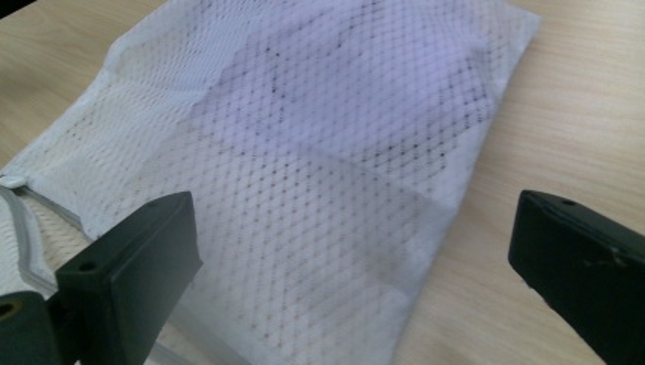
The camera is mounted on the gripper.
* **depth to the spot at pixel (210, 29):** 25.0 centimetres
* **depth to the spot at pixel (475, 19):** 21.8 centimetres
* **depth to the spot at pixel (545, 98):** 20.5 centimetres
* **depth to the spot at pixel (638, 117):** 18.7 centimetres
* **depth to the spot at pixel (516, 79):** 21.8 centimetres
